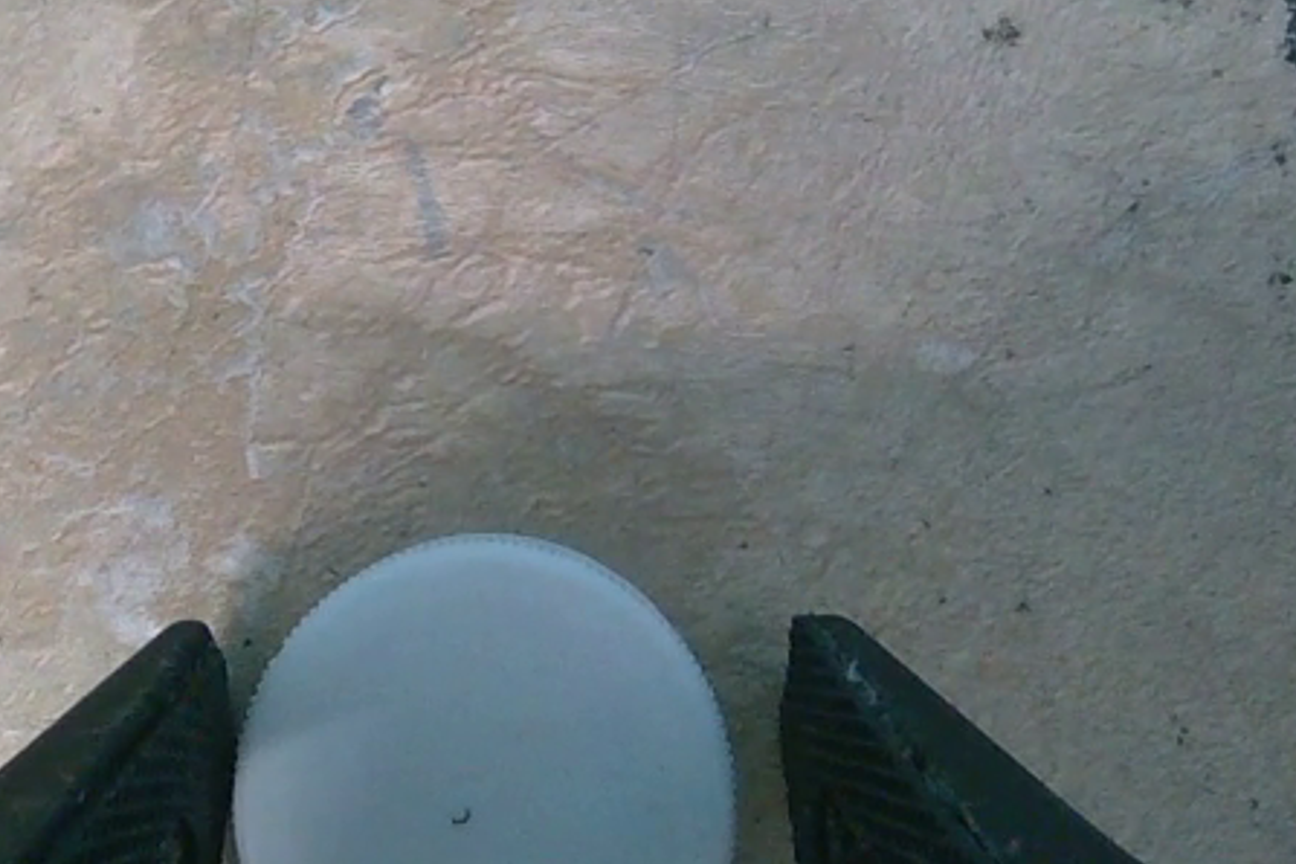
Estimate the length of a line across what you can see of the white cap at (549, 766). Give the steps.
Real size ≈ 3.8 cm
Edge pixels: (239, 766), (729, 766)
Size in pixels = 729 − 239 = 490 px
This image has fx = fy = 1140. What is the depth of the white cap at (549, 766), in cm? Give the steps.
Distance = focal length × real size ÷ size in pixels = 1140 × 3.8 ÷ 490 = 8.8 cm
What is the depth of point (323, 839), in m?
0.09
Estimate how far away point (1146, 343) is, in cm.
10.3
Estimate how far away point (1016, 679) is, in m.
0.10
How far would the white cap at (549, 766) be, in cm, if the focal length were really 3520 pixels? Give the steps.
Distance = focal length × real size ÷ size in pixels = 3520 × 3.8 ÷ 490 = 27.3 cm
